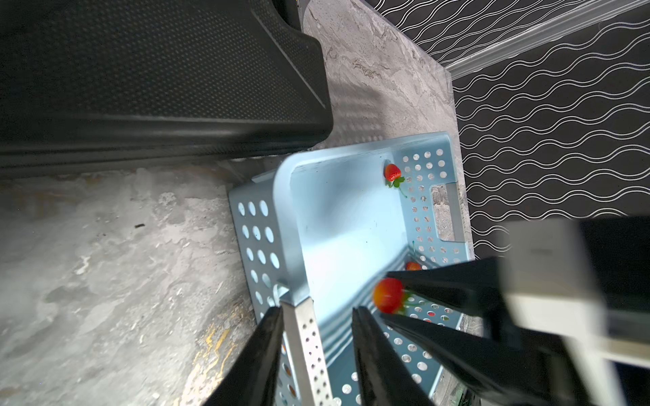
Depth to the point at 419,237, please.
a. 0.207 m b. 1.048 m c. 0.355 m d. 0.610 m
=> c.
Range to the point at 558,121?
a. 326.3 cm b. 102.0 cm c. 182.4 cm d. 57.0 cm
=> d.
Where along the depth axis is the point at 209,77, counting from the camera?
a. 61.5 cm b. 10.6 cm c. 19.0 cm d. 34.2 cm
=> b.
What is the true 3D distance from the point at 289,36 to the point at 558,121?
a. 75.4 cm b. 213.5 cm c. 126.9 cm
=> a.
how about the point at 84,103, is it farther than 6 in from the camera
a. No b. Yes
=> a.
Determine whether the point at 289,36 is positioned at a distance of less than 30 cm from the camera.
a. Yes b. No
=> a.
